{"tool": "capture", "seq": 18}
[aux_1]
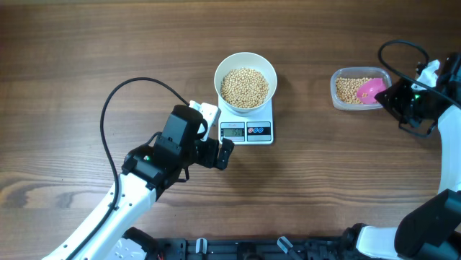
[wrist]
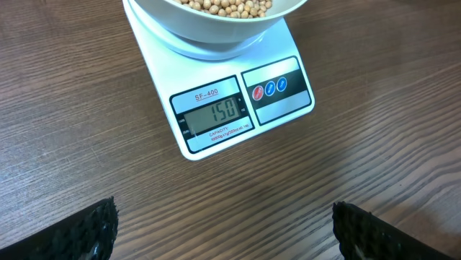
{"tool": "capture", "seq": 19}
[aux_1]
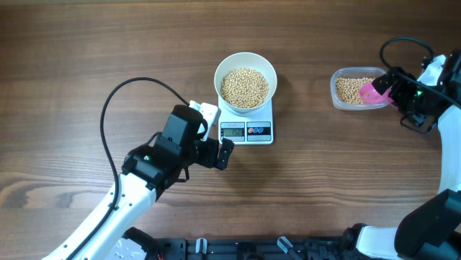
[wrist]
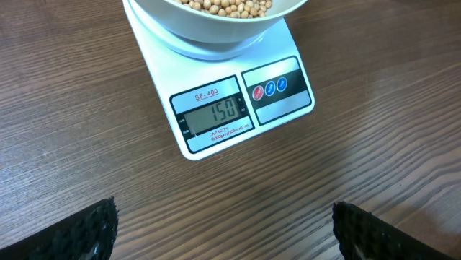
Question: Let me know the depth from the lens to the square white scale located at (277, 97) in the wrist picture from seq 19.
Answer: 9.4 inches

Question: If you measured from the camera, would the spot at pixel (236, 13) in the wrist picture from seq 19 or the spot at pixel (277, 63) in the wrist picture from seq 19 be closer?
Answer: the spot at pixel (236, 13) in the wrist picture from seq 19

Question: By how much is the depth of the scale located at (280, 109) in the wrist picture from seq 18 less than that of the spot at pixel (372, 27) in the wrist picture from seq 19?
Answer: 2.9 inches

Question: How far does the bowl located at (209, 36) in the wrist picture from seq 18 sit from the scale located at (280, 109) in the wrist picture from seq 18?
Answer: 4.2 inches

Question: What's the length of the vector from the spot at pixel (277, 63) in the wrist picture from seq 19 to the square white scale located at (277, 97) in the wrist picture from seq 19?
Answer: 1.4 inches

